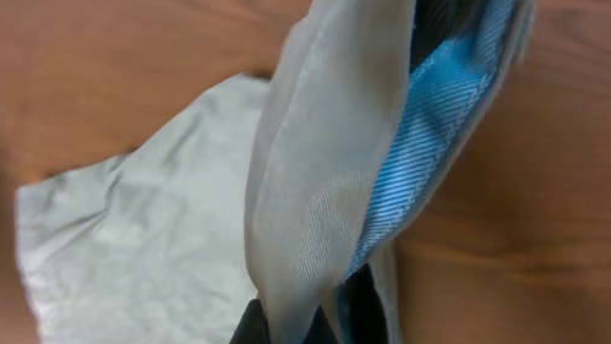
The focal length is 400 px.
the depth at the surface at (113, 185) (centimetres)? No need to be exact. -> Roughly 38 centimetres from the viewpoint.
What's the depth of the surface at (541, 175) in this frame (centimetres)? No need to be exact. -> Around 39 centimetres.
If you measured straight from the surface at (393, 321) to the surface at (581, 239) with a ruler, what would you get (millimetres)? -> approx 188 millimetres
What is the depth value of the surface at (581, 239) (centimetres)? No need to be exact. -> Looks like 37 centimetres.
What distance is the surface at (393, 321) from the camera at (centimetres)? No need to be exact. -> About 35 centimetres from the camera.
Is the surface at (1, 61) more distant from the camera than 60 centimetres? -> No
